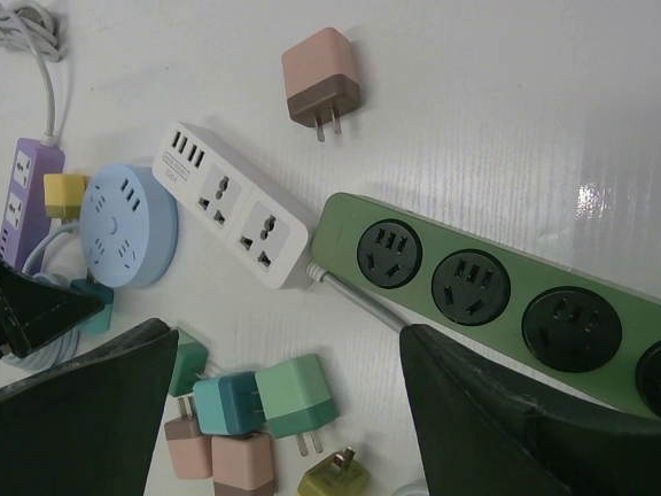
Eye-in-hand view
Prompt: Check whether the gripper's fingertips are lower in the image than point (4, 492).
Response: No

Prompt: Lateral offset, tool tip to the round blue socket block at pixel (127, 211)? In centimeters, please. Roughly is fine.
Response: Left by 14 centimeters

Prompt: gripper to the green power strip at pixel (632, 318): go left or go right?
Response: Right

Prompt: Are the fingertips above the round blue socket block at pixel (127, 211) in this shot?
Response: No

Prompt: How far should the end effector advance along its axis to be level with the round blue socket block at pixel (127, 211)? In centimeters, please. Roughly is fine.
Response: 20 centimeters

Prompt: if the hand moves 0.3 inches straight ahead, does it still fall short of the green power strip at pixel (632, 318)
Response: Yes

